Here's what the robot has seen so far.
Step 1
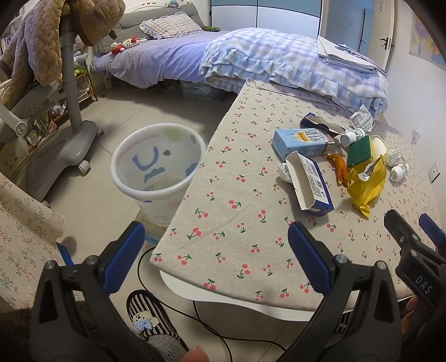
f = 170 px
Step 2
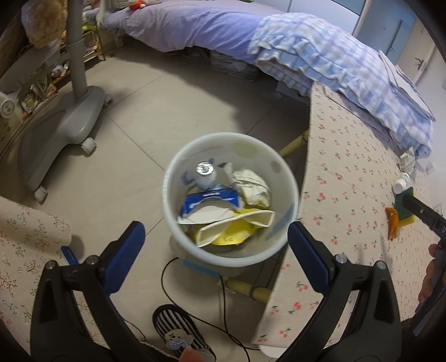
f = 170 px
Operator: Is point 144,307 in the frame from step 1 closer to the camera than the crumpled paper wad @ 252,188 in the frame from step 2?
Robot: no
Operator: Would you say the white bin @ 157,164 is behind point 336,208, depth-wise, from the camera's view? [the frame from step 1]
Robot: yes
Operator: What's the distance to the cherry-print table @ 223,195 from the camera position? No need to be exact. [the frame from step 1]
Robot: 24 cm
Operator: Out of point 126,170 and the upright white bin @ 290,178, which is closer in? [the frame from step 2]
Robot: the upright white bin @ 290,178
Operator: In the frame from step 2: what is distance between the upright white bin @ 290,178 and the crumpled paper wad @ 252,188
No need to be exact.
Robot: 6 cm
